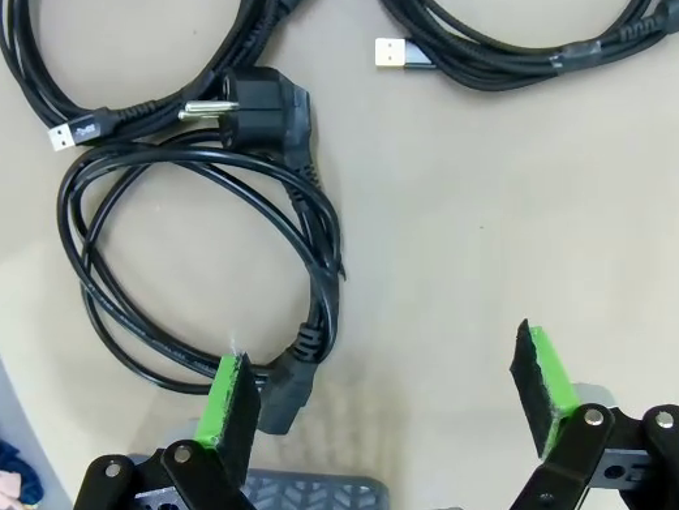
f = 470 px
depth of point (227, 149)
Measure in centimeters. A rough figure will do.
19 centimeters

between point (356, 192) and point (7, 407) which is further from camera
point (7, 407)

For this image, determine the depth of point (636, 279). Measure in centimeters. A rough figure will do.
22 centimeters

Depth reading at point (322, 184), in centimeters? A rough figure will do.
22 centimeters

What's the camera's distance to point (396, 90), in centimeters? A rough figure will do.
20 centimeters

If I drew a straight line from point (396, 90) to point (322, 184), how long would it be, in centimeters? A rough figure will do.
6 centimeters

